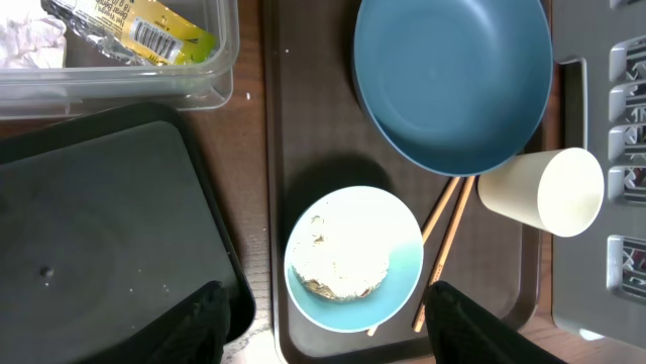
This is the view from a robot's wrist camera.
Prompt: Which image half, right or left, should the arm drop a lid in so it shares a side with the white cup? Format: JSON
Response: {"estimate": "right"}

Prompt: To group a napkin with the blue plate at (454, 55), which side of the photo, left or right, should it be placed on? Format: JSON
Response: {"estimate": "right"}

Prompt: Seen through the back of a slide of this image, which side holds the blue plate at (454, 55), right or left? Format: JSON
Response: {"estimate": "left"}

